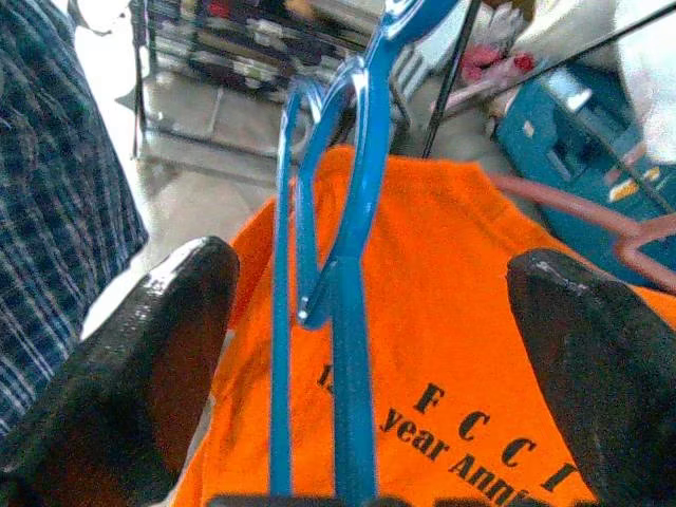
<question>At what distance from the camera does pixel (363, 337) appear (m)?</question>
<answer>0.091 m</answer>
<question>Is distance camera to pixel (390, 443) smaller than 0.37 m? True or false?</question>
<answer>true</answer>
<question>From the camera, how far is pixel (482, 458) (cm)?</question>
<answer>27.8 cm</answer>
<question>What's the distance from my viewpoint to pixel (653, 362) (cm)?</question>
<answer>6.1 cm</answer>
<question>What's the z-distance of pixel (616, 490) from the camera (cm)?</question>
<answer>6.8 cm</answer>
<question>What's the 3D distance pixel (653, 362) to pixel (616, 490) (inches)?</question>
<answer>0.9 in</answer>
